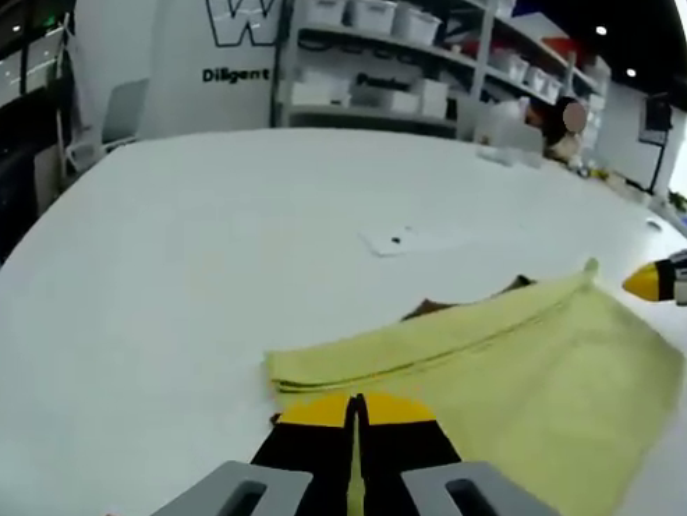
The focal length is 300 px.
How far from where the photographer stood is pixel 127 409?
11.7cm

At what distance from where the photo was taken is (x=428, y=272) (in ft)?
0.843

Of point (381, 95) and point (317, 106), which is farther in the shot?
point (381, 95)

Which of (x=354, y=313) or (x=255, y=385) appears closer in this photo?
(x=255, y=385)

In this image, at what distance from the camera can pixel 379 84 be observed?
7.623 ft

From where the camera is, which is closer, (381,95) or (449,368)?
(449,368)

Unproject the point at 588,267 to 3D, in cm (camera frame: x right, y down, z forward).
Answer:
(29.5, 1.1, 26.6)

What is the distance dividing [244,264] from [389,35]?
1.988 m

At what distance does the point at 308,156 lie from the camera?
0.525m

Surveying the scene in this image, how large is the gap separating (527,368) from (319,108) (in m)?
1.868

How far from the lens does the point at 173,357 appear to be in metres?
0.154

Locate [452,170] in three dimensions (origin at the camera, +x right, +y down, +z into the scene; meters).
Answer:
(0.226, -0.182, 0.570)

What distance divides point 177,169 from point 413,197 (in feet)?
1.267

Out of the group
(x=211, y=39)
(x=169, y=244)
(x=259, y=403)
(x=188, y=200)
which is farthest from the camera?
(x=211, y=39)

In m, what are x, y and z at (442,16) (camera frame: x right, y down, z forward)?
(0.927, -2.334, 2.022)

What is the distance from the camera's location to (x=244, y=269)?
0.234 meters

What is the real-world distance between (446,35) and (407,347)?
3.137 metres

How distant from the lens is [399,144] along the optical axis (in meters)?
0.715

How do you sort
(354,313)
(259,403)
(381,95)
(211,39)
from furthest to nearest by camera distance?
(381,95), (211,39), (354,313), (259,403)

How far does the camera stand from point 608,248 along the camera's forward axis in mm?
371

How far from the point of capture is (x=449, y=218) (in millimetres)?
363

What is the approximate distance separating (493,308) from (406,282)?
0.076 meters

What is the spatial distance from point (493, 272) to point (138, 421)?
31.2 centimetres
